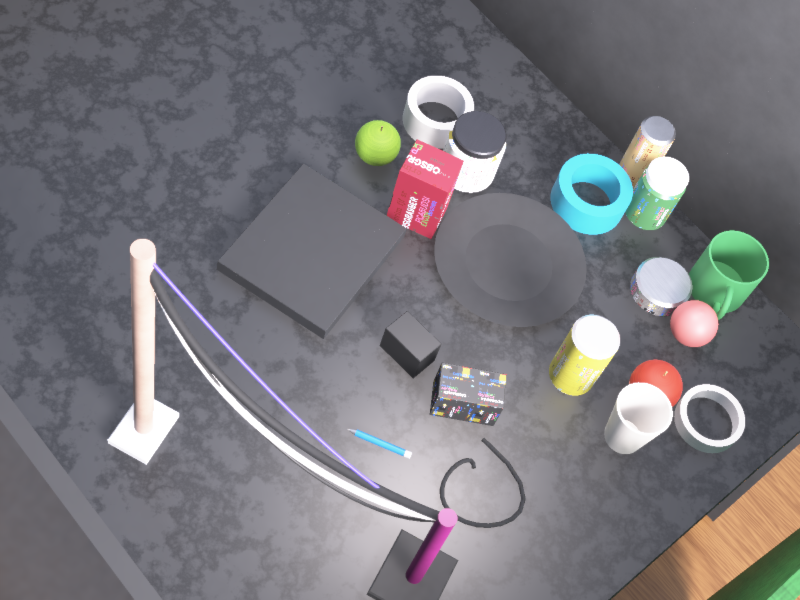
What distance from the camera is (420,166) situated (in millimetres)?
1788

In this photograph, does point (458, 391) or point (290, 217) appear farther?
point (290, 217)

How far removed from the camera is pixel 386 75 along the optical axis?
2016mm

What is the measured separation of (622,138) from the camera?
232.6cm

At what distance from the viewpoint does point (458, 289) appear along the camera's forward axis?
1832 millimetres

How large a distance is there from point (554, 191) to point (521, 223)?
73 millimetres

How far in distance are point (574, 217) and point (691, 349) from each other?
25.6 cm

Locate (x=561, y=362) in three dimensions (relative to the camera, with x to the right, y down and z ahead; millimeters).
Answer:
(218, 84, 1749)

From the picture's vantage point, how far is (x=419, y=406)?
5.731ft

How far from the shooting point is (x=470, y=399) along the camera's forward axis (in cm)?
169.8

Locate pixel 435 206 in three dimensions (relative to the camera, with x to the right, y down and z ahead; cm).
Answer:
(5.0, -13.1, 181.3)

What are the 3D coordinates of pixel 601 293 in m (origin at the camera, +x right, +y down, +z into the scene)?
(0.294, -0.009, 1.886)

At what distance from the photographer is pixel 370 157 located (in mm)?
1889

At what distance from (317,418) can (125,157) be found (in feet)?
1.59

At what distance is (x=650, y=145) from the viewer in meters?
1.88

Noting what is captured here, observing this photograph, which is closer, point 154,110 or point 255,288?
point 255,288

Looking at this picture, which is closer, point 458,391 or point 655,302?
point 458,391

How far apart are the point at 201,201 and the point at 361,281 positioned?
262 millimetres

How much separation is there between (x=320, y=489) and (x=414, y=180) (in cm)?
44.3

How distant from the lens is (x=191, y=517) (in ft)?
5.31

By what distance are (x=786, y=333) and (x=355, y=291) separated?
645 millimetres
